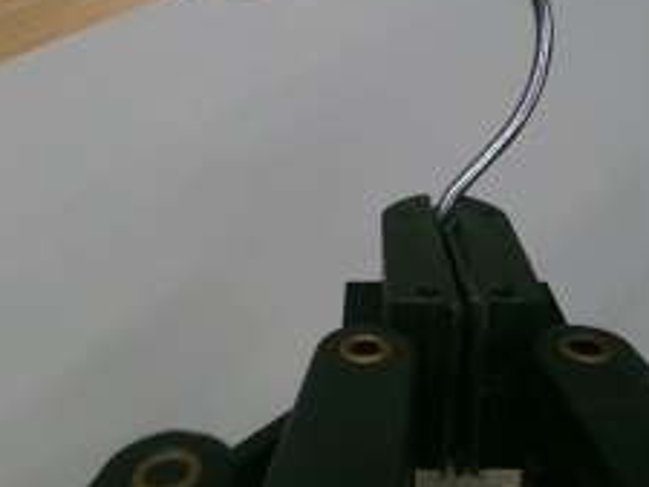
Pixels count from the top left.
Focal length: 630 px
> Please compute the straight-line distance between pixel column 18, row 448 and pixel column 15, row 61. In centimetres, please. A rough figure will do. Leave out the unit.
18
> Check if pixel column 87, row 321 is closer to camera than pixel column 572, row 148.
yes
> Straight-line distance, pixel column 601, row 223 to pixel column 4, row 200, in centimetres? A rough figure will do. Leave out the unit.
22
